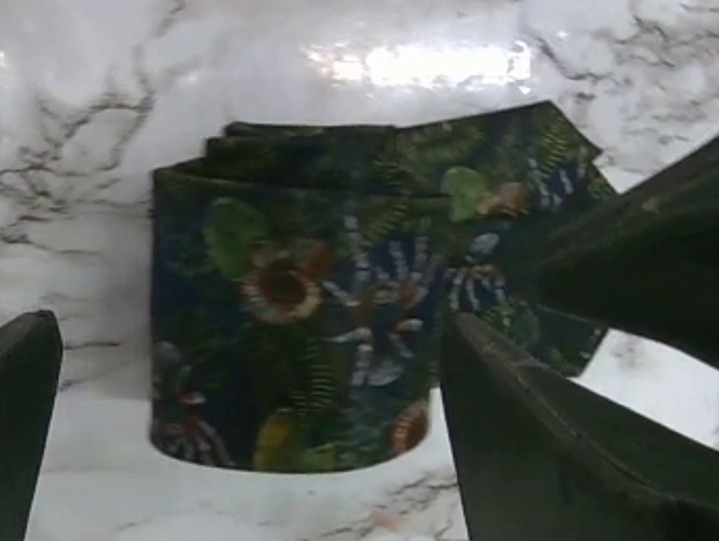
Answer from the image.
* **the surface at (193, 233) depth:** 188 millimetres.
* **the surface at (678, 172) depth:** 151 millimetres.
* **the surface at (187, 303) depth:** 191 millimetres.
* **the surface at (342, 214) depth:** 182 millimetres.
